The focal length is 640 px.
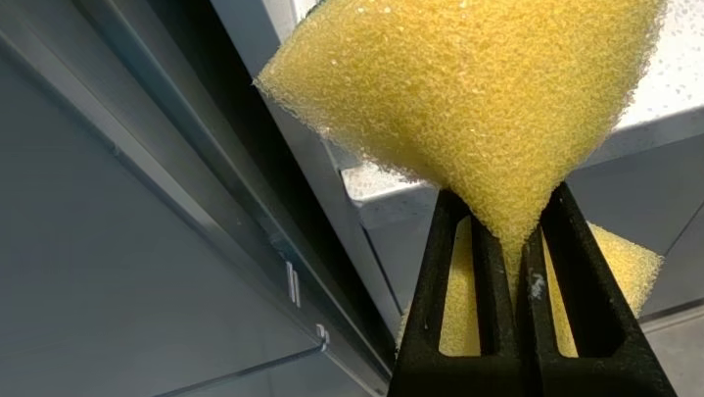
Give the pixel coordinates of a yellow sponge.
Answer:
(478, 51)

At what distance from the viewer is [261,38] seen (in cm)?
26.8

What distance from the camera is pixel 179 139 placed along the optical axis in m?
0.24

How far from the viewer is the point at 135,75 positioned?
214 millimetres

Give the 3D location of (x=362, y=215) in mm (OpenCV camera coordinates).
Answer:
(8, 10, 383)

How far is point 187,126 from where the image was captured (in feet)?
0.79

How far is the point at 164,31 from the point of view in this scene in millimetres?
226

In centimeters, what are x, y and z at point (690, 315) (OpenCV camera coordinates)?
(54.0, 18.7, 94.7)

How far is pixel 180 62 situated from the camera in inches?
9.19

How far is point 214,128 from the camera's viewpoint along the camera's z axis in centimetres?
25.7

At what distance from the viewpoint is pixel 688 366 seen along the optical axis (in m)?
0.92
